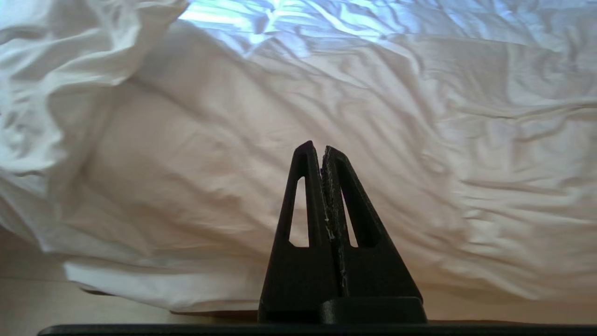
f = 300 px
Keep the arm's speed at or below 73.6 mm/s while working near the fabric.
1. depth of the wrinkled duvet near (372, 116)
Reply in plain English.
It's about 15.5 inches away.
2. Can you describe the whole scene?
Creased, pale fabric that looks like bedding fills most of the view, with a bunched-up part on the left and a bluish, brighter area along the top. A black gripper reaches in from the bottom, and a bit of light-coloured floor shows at the lower left.
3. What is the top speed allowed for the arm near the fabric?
The top speed allowed is 73.6 mm/s.
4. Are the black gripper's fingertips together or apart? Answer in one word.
Together
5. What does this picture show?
A black gripper points out over a large, rumpled piece of pale bedding.
